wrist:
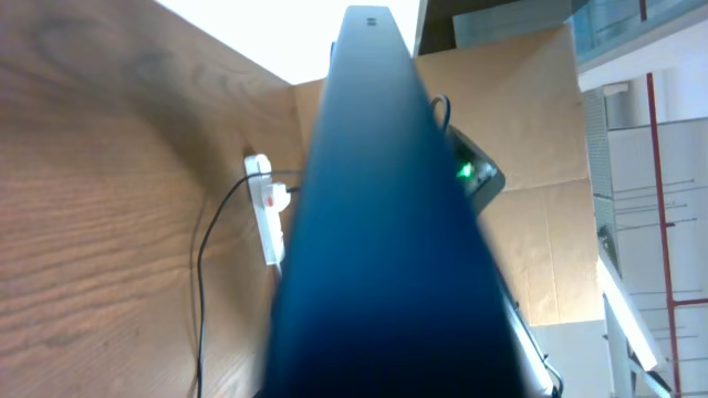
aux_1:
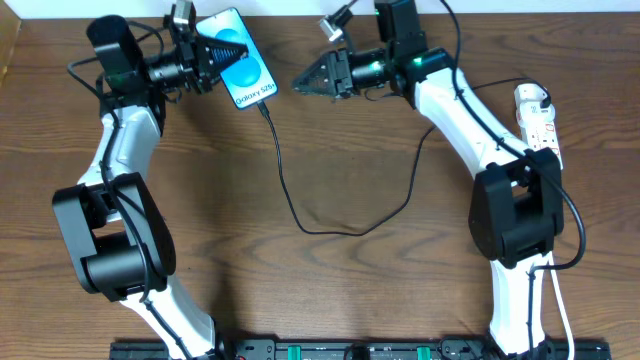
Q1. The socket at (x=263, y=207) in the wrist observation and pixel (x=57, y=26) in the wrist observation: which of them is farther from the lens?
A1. The socket at (x=263, y=207) in the wrist observation

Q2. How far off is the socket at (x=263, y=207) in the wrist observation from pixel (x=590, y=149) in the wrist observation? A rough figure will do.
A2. 3.16 metres

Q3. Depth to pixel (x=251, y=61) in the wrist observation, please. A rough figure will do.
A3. 0.77 metres

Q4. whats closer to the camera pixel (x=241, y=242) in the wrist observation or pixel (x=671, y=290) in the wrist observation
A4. Pixel (x=241, y=242) in the wrist observation

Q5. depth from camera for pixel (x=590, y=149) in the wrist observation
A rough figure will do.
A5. 2.96 metres

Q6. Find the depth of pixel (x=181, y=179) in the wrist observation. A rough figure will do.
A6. 0.46 metres

